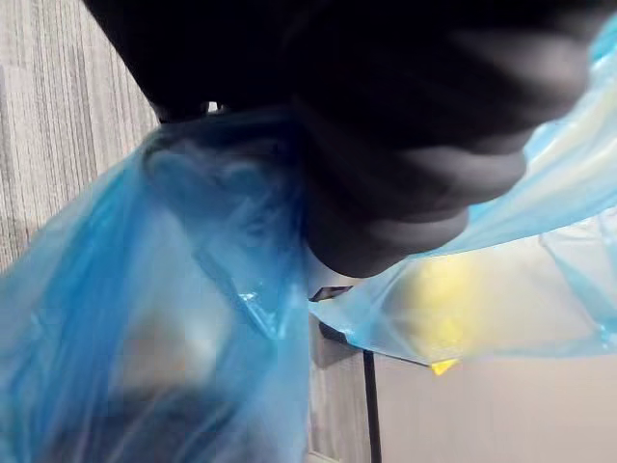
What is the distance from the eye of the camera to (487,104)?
0.04m

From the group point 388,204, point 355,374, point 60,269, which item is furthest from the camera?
point 355,374

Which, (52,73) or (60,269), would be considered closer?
(60,269)

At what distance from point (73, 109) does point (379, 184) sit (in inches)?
24.24

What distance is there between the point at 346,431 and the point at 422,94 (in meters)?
1.24

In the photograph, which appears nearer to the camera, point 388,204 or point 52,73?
point 388,204

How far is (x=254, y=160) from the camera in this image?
0.283ft

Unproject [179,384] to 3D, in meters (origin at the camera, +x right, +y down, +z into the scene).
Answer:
(-0.040, 0.042, 0.086)

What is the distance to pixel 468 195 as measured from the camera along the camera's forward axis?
61 mm

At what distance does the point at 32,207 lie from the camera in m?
0.44

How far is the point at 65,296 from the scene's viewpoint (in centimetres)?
8.4

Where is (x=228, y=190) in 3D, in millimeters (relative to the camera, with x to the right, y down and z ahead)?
(-27, -15, 91)

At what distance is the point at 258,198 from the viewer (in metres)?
0.09

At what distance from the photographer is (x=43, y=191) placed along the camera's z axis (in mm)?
449

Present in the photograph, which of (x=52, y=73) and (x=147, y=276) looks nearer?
(x=147, y=276)

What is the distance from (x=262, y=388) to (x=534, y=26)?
0.336 ft

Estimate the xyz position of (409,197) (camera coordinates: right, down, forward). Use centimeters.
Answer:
(2.0, -0.9, 6.0)

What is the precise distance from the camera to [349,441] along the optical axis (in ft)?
3.51

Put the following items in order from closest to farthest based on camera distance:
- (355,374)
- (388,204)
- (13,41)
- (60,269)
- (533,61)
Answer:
(533,61) → (388,204) → (60,269) → (13,41) → (355,374)

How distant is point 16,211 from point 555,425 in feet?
4.45

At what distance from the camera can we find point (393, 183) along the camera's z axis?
0.06 meters

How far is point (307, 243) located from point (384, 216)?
34 millimetres
